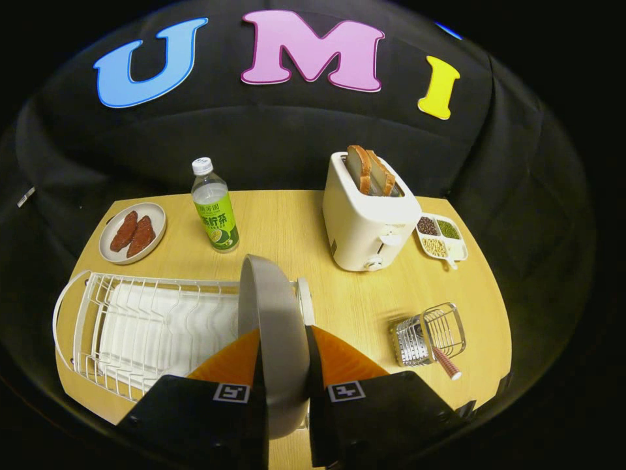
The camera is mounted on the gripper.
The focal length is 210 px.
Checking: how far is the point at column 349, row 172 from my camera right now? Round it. 37 centimetres
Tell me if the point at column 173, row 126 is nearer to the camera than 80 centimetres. Yes
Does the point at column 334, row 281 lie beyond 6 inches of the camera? Yes
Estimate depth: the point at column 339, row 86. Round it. 40 centimetres
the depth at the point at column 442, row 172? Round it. 74 centimetres
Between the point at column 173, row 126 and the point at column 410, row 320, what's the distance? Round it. 68 centimetres
